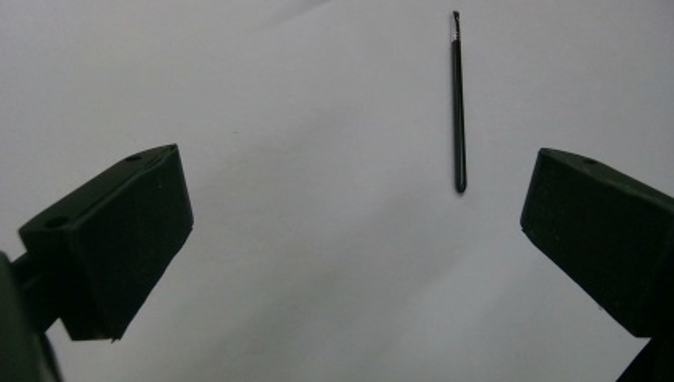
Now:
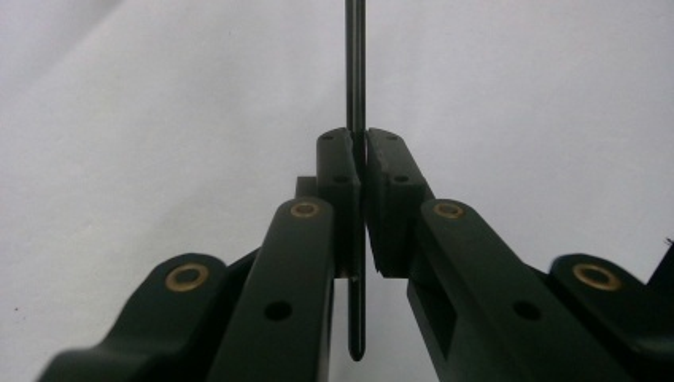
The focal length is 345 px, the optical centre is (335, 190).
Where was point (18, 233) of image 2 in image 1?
[246, 93]
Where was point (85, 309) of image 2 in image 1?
[277, 142]
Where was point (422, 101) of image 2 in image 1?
[534, 74]
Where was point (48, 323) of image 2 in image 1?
[251, 145]
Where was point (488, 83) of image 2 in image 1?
[587, 73]
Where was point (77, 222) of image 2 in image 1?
[284, 94]
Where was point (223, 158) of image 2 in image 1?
[388, 79]
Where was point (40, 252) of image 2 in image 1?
[257, 105]
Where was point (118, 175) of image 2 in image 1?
[316, 76]
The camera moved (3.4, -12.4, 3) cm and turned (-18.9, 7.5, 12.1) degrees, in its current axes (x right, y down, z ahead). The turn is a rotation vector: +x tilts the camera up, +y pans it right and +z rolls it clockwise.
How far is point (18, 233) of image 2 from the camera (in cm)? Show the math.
In image 1: (246, 93)
Lens distortion: small
Without the rotation = (246, 93) rotated by (18.9, -7.5, -12.1) degrees = (140, -24)
Disparity in y = -24 - 233 = -257 px
Pixels from centre = -24 - 190 = -214 px
Depth = (focal length * move down - pixels from centre * move ahead) / disparity = (345 * (-12.4) - (-214) * 3) / (-257) = (-4278 - (-642)) / (-257) = -3636 / (-257) = 14.1 cm
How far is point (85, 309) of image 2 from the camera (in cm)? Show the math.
In image 1: (277, 142)
Lens distortion: small
Without the rotation = (277, 142) rotated by (18.9, -7.5, -12.1) degrees = (197, 33)
Disparity in y = 33 - 309 = -276 px
Pixels from centre = 33 - 190 = -157 px
Depth = (focal length * move down - pixels from centre * move ahead) / disparity = (345 * (-12.4) - (-157) * 3) / (-276) = (-4278 - (-471)) / (-276) = -3807 / (-276) = 13.8 cm
